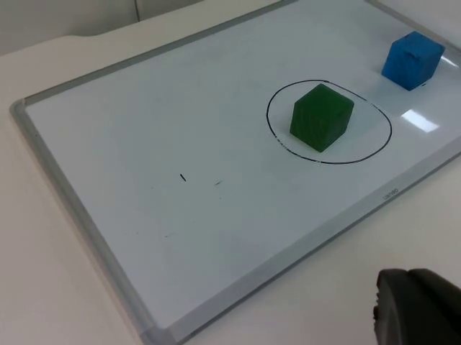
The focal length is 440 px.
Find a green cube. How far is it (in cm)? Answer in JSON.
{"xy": [321, 117], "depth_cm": 48.6}
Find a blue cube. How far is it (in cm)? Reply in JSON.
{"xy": [410, 60], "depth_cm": 56.7}
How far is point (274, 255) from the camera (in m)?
0.431
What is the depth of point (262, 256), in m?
0.431
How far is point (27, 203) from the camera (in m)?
0.474
